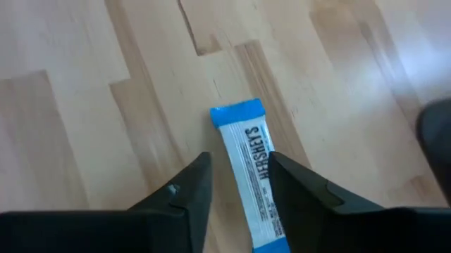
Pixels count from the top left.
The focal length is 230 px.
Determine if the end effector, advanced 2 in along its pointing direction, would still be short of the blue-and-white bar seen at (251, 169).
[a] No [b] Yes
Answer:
a
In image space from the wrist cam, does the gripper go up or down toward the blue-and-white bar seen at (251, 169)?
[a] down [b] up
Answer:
a
